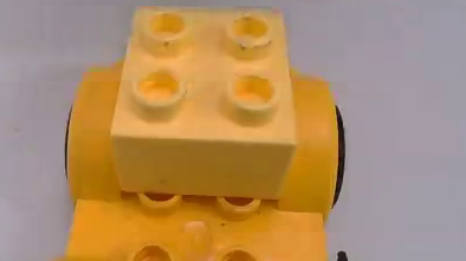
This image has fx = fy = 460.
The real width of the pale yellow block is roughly 0.032 meters.
